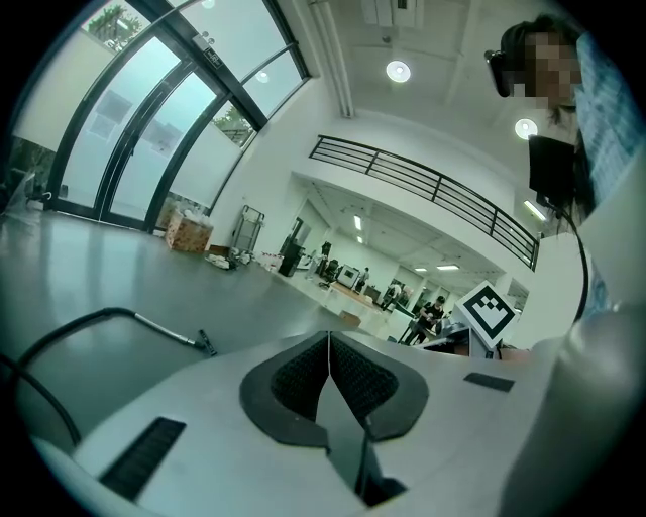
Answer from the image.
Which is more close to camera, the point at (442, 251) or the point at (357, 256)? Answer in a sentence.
The nearer to the camera, of the point at (442, 251) and the point at (357, 256), is the point at (442, 251).
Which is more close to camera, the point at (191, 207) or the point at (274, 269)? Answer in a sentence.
The nearer to the camera, of the point at (191, 207) and the point at (274, 269), is the point at (191, 207).
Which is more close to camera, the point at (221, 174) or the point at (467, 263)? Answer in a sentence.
The nearer to the camera, of the point at (221, 174) and the point at (467, 263), is the point at (221, 174).
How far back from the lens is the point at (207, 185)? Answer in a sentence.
Along the camera's viewing axis, the point at (207, 185) is 2.05 m out.
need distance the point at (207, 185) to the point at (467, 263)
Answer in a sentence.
The real-world distance between the point at (207, 185) and the point at (467, 263) is approximately 6.21 m.
